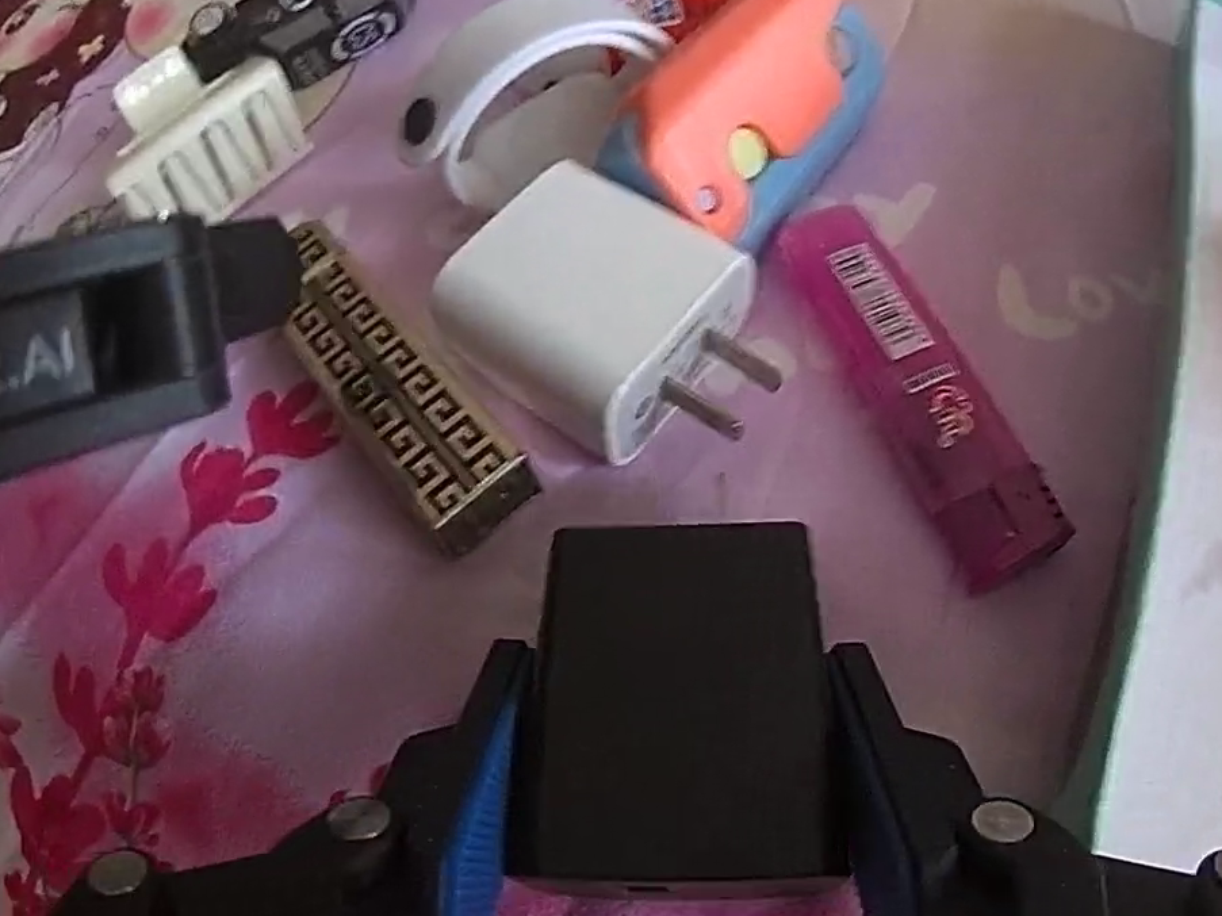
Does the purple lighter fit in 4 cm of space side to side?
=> Yes.
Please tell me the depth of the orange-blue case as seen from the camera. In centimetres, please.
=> 15.1 cm.
